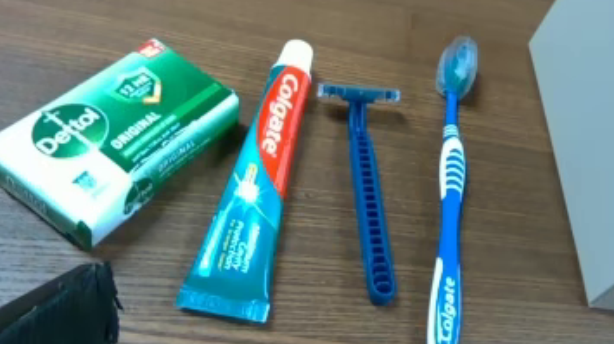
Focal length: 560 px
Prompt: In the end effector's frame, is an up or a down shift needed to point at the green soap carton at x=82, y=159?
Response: down

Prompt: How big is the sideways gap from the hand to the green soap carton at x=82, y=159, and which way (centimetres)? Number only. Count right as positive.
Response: -11.7

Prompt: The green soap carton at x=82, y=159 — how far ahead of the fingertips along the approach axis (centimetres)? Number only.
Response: 10.9

